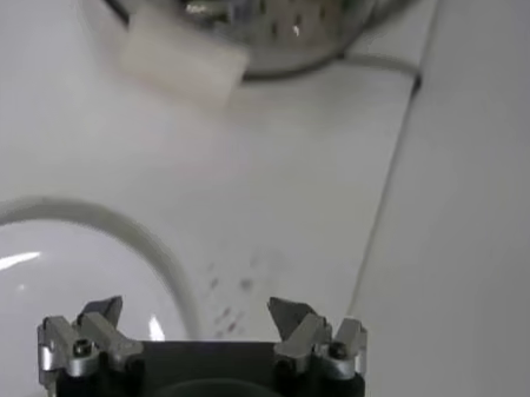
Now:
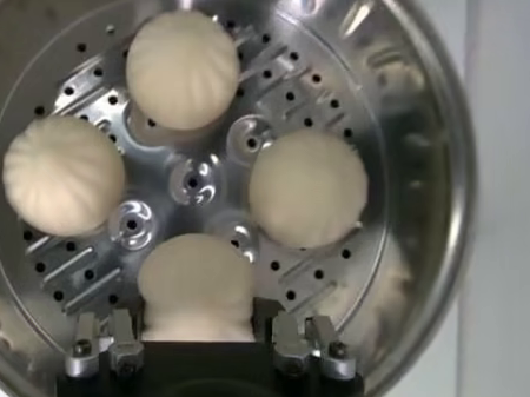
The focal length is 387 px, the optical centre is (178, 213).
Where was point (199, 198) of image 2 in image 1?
out of view
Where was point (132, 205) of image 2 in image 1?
out of view
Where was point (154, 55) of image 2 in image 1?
out of view
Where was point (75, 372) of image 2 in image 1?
on the gripper
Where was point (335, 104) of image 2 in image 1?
out of view
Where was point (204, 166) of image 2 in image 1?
out of view
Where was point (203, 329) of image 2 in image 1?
out of view
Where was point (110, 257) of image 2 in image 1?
out of view
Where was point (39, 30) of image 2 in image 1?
out of view
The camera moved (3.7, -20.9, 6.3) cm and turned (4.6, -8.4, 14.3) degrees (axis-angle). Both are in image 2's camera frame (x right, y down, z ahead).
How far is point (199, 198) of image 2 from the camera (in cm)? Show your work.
In image 1: out of view, so can't triangulate
Depth ~ 27.6 cm
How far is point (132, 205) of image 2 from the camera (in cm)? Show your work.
In image 1: out of view, so can't triangulate
Depth ~ 27.5 cm
